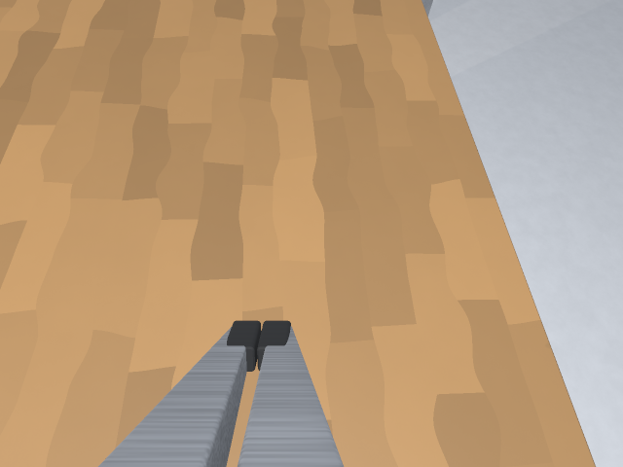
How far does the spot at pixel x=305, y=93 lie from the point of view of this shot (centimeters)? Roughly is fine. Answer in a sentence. Relative to the camera, the spot at pixel x=305, y=93 sits at a depth of 37 cm.
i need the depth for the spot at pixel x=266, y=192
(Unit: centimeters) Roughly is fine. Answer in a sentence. Relative to the camera, the spot at pixel x=266, y=192 sits at a depth of 31 cm.
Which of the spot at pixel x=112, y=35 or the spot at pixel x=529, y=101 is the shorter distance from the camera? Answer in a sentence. Comparing how far the spot at pixel x=112, y=35 and the spot at pixel x=529, y=101 are from the camera, the nearer is the spot at pixel x=112, y=35.
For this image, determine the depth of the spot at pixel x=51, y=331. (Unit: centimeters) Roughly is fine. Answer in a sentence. The camera is separated from the spot at pixel x=51, y=331 by 24 cm.
